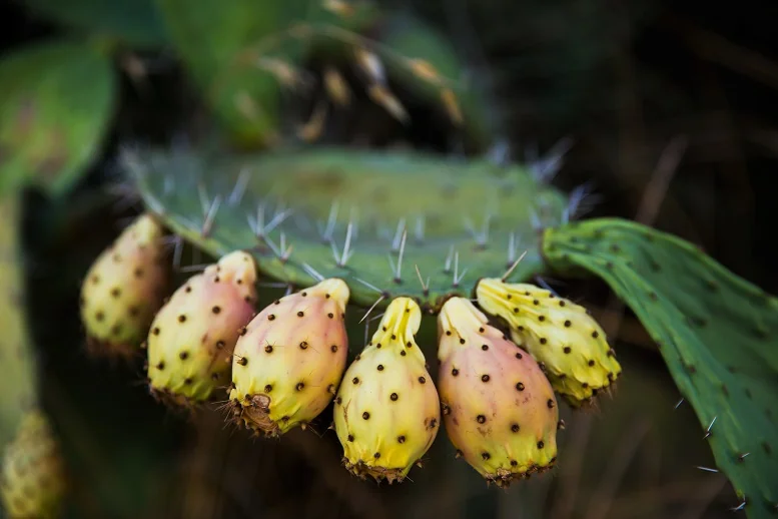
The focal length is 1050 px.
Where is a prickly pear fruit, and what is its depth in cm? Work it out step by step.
Position in the image: (389, 400)
Edge pixels: (376, 480), (403, 298)
Size in the image = sqrt((403 - 376)^2 + (480 - 298)^2) = 184 px
Real size: about 6.8 cm
Distance = focal length * real size / size in the image = 1050 * 6.8 / 184 = 38.8 cm
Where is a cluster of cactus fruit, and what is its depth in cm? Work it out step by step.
Position in the image: (374, 383)
Edge pixels: (82, 311), (607, 387)
Size in the image = sqrt((607 - 82)^2 + (387 - 311)^2) = 530 px
Real size: about 20.5 cm
Distance = focal length * real size / size in the image = 1050 * 20.5 / 530 = 40.6 cm
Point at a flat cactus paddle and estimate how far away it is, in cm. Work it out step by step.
Position in the image: (355, 217)
Edge pixels: (142, 193), (557, 223)
Size in the image = sqrt((557 - 142)^2 + (223 - 193)^2) = 416 px
Real size: about 21.6 cm
Distance = focal length * real size / size in the image = 1050 * 21.6 / 416 = 54.5 cm
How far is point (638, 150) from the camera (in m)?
0.764
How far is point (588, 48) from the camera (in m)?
0.775
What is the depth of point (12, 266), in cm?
54.1
